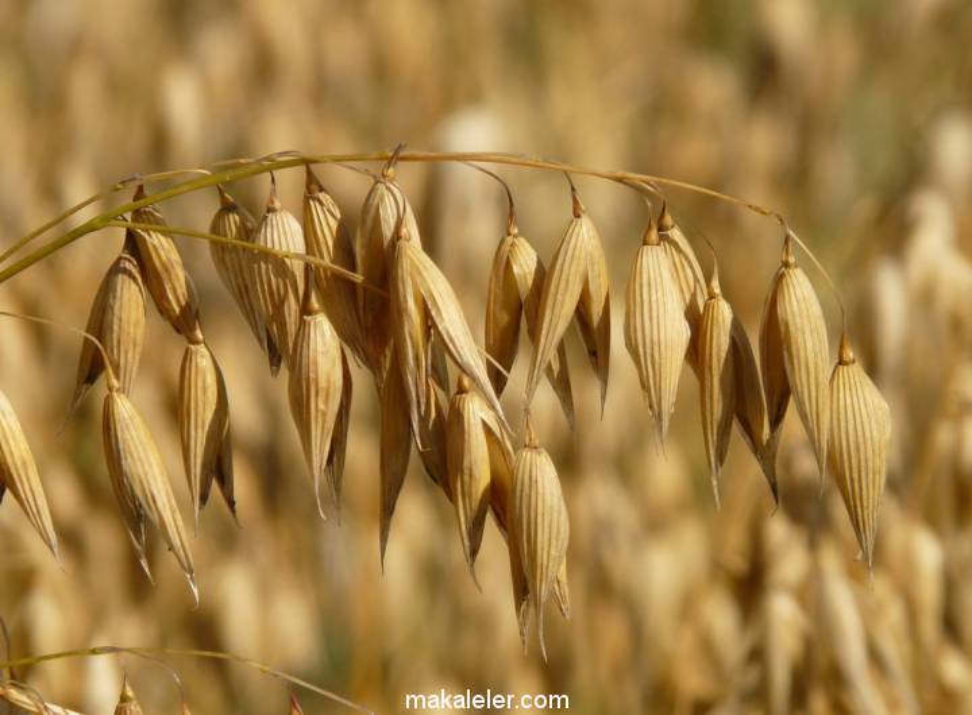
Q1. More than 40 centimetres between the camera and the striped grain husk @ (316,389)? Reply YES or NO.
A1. NO.

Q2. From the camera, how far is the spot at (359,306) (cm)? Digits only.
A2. 21.7

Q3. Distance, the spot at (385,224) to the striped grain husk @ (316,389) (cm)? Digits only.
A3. 1.8

